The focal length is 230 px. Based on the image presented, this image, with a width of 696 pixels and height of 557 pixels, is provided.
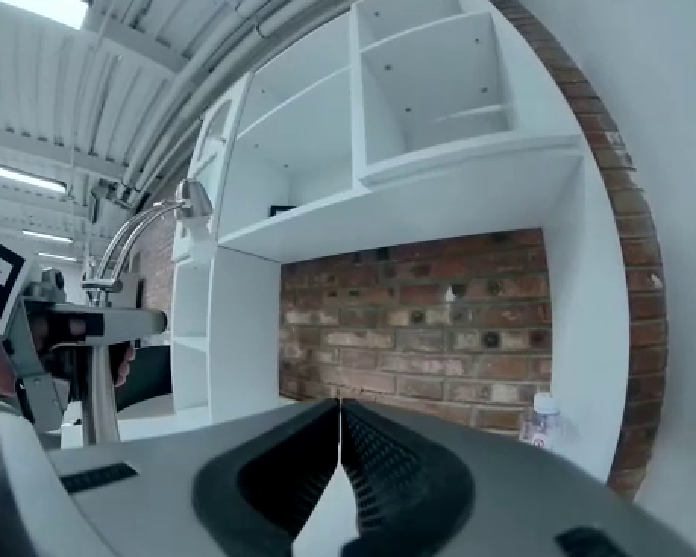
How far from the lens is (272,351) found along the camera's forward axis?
0.633 meters

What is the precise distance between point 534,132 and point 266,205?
0.656m

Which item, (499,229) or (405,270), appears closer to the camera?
(499,229)

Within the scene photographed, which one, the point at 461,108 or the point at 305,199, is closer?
the point at 461,108

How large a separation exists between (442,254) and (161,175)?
3.154m

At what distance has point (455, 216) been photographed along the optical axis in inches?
14.74

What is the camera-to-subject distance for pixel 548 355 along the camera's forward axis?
38.0 centimetres

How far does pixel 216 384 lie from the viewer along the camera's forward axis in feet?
1.527

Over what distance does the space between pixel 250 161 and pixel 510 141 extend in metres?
0.650

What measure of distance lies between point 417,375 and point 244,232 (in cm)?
51.5

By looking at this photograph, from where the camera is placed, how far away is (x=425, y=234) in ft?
1.528

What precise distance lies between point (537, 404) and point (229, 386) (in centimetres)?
60.9

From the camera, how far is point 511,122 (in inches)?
14.62

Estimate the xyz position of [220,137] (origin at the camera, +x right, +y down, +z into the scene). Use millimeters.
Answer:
(-366, -414, 559)

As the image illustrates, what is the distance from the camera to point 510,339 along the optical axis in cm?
42.8

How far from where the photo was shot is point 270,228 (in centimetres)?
43.0

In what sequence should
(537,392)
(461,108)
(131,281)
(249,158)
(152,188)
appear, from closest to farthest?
1. (537,392)
2. (461,108)
3. (249,158)
4. (131,281)
5. (152,188)

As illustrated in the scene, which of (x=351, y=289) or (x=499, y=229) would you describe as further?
(x=351, y=289)

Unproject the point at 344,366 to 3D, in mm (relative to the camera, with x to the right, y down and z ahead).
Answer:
(-8, 252, 626)

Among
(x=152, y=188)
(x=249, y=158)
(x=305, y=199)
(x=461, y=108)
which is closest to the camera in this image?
(x=461, y=108)

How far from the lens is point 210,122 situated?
702mm

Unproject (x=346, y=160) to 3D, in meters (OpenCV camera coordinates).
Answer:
(-0.004, -0.354, 0.647)

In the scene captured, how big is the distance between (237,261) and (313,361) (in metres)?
0.376
